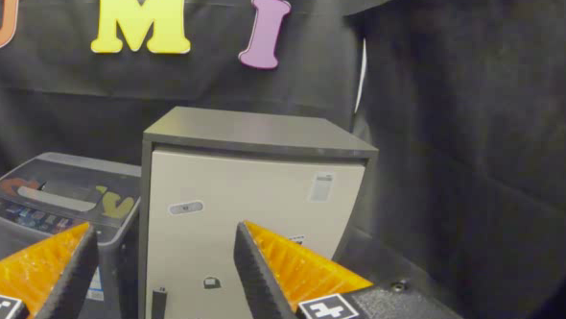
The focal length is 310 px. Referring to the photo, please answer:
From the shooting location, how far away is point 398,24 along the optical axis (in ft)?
2.607

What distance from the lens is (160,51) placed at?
35.64 inches

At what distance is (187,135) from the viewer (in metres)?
0.460

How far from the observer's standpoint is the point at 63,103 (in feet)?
2.954

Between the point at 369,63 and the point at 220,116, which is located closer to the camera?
the point at 220,116

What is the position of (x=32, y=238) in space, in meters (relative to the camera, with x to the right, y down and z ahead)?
(-0.465, 0.213, 0.447)

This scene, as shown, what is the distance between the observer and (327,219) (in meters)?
0.532

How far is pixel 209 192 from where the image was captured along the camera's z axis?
485 mm

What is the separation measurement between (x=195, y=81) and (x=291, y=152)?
0.652 m

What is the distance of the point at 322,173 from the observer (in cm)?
49.9

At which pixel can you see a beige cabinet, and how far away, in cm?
(242, 189), 49.1 cm

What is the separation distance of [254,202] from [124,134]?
0.742m

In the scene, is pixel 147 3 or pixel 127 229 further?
pixel 147 3

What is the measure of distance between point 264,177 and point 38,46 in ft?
3.332

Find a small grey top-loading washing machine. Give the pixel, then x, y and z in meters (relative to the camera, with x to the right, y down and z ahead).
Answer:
[59, 208], at (-0.463, 0.147, 0.537)

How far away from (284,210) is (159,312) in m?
0.381

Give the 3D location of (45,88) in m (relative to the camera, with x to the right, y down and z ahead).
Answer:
(-0.856, -0.277, 0.857)

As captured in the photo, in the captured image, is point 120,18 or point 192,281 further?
point 120,18

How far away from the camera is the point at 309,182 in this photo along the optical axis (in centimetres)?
50.1
